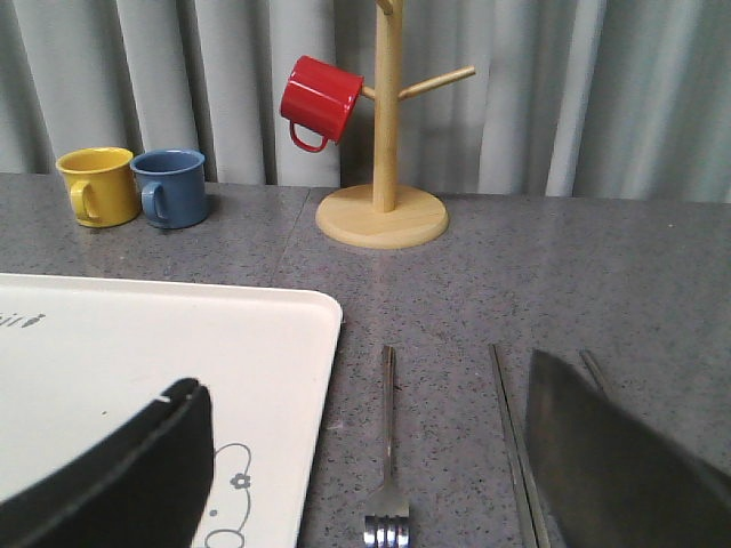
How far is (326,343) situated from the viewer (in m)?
0.44

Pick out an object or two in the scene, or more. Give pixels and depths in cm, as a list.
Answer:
- wooden stand [385,171]: 60.3 cm

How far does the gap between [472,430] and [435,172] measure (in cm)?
41.2

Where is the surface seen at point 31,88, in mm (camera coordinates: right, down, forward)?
(-416, -217, 714)

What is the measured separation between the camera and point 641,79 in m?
0.64

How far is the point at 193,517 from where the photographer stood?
10.5cm

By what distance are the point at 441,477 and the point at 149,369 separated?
0.22 m

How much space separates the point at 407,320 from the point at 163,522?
38.4 centimetres

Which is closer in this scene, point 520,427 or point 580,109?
point 520,427

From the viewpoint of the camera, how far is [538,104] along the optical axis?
658 mm

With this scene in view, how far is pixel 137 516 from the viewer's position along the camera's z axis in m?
0.08

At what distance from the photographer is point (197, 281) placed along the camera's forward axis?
0.52 meters

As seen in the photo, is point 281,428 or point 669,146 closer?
point 281,428

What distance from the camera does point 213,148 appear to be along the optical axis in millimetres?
732

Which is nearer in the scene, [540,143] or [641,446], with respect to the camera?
[641,446]

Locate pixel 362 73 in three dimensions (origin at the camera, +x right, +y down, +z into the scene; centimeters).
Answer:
(0.1, -22.2, 66.8)

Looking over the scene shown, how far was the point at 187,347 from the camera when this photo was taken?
431 millimetres

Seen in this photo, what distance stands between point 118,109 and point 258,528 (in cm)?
58.3
